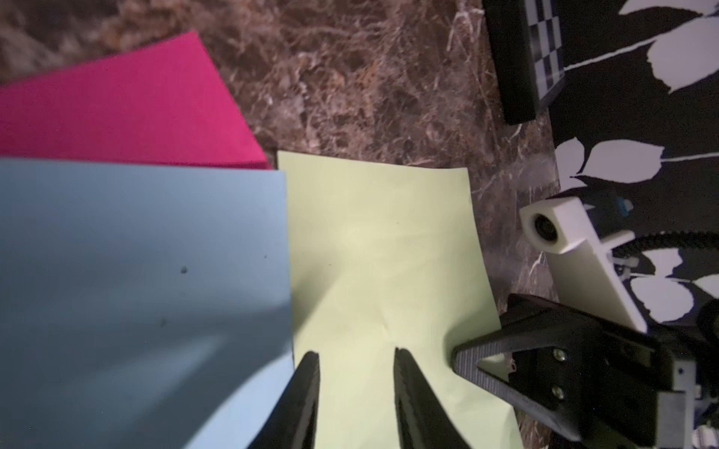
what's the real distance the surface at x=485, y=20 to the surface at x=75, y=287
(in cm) 33.6 centimetres
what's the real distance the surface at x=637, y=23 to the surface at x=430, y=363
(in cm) 51.7 centimetres
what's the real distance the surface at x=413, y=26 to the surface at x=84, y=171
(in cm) 18.9 centimetres
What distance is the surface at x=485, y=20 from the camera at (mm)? The depth is 246 millimetres.
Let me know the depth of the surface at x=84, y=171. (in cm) It's about 7.1 centimetres away.
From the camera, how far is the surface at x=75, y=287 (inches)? About 2.7 inches.
